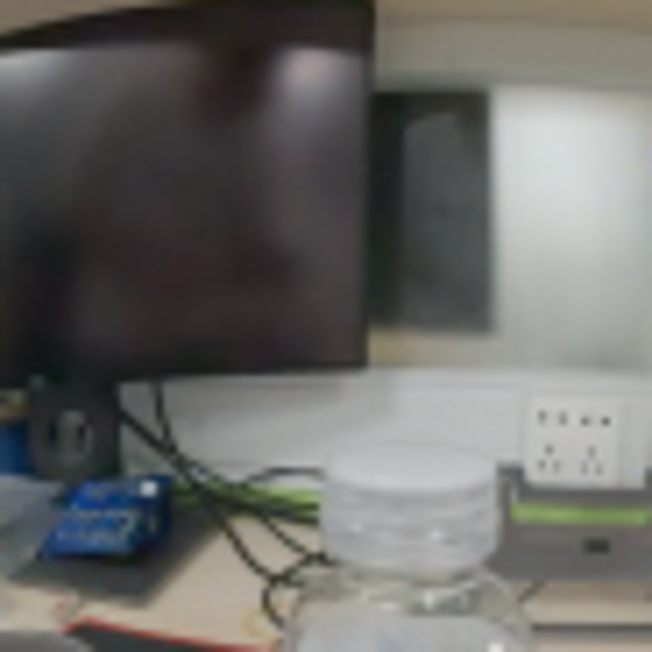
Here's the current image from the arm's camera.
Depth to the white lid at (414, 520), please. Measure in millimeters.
97
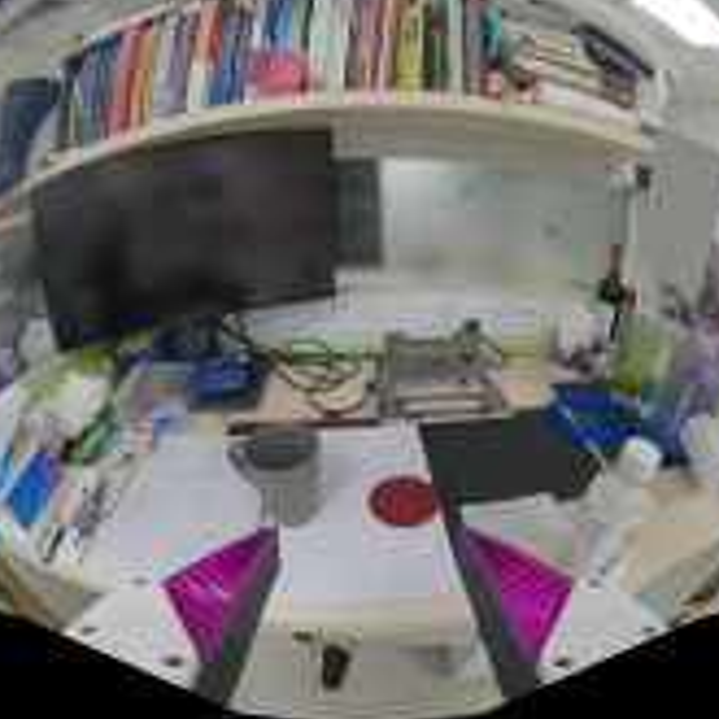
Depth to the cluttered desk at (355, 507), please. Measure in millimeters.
438
